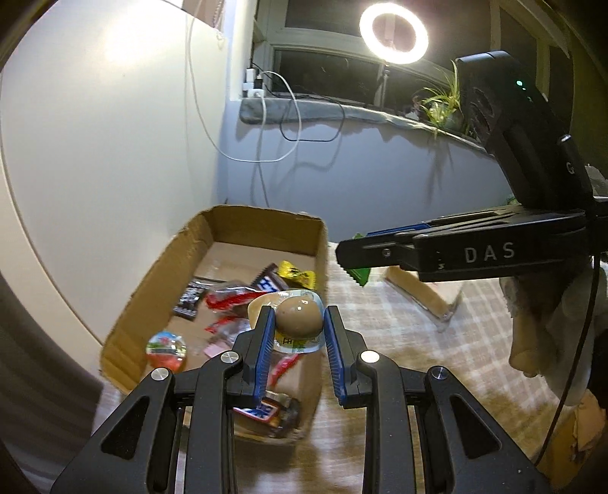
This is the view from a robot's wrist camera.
**Question:** Report the depth value at point (364,61). Give it in metres.
**Answer:** 1.010 m

**Question:** How far from the camera would you say point (480,249) is (metres)?
**Answer:** 0.064 m

**Question:** how far apart point (182,286) and point (128,361)
Give it in metres.
**Answer:** 0.117 m

**Question:** How far does point (494,311) lie from the point of view of this shot (metres)?
**Answer:** 0.272 m

**Question:** Would you say point (420,95) is behind point (421,325), depth-wise, from the camera's view?
**Answer:** yes

**Question:** Camera-to-point (128,361) range (metres)?
**Answer:** 0.150 m

**Question:** In this picture, how far from the camera is point (182,286) (metres)?
**Answer:** 0.252 m

